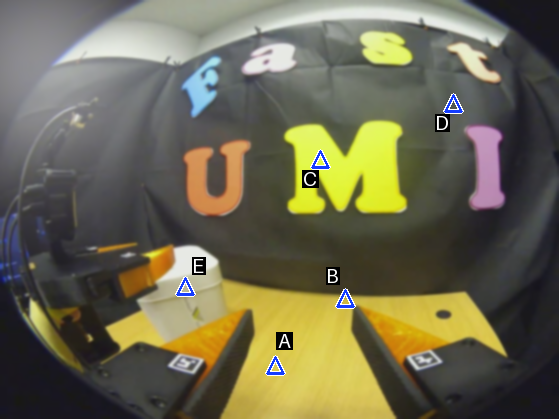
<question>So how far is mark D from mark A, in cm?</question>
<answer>99.1 centimetres</answer>
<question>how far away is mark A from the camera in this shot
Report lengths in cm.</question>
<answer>36.4 centimetres</answer>
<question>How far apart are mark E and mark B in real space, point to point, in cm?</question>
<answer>54.4 centimetres</answer>
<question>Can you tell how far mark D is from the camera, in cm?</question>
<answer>40.3 centimetres</answer>
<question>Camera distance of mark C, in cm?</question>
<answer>61.1 centimetres</answer>
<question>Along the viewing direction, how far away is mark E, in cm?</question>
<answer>35.3 centimetres</answer>
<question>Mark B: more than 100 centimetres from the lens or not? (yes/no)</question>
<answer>no</answer>
